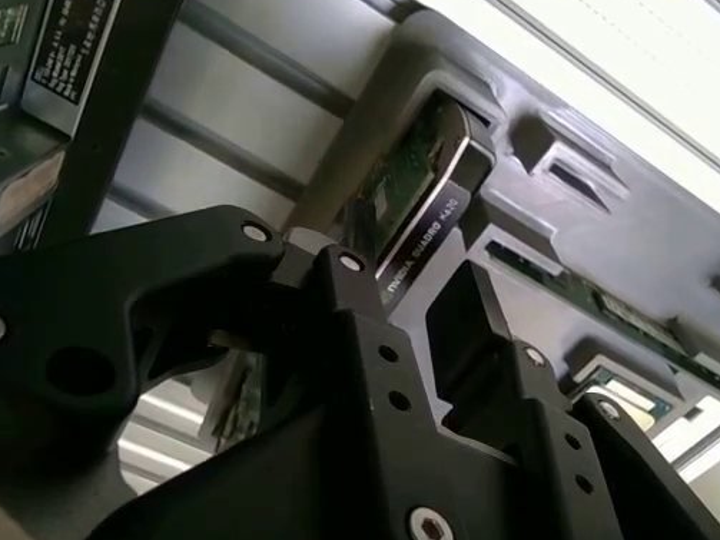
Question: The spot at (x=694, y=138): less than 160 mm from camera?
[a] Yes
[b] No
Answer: [b] No

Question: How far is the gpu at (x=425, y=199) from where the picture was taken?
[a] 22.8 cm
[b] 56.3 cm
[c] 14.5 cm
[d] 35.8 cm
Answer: [c] 14.5 cm

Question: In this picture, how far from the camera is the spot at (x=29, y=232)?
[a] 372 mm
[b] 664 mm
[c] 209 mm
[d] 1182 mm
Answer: [c] 209 mm

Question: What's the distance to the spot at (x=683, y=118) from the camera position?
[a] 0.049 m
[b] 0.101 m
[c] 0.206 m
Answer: [c] 0.206 m

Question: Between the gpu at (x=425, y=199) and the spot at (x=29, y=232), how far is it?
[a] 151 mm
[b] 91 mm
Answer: [a] 151 mm

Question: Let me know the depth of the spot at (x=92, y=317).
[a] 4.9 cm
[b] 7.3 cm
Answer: [b] 7.3 cm

